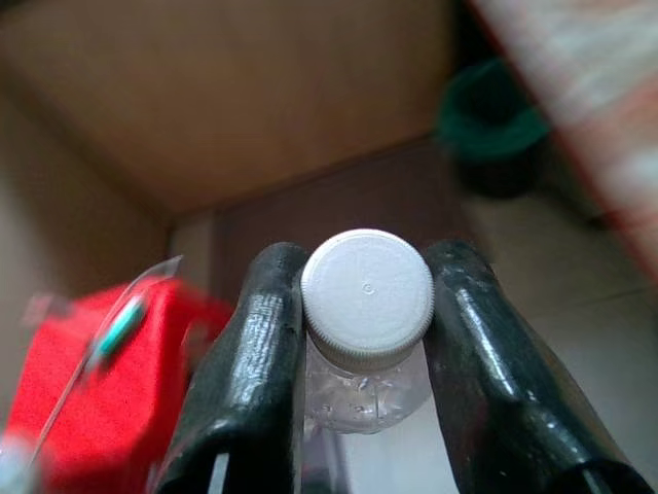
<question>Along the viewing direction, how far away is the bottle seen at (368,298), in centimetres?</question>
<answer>about 8 centimetres</answer>
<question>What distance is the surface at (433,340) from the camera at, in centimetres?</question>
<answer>about 8 centimetres</answer>
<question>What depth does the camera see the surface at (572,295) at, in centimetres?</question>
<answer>about 92 centimetres</answer>
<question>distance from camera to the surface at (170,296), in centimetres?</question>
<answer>about 74 centimetres</answer>
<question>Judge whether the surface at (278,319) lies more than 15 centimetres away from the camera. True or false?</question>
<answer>false</answer>
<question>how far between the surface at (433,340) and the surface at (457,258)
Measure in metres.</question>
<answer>about 0.02 metres</answer>
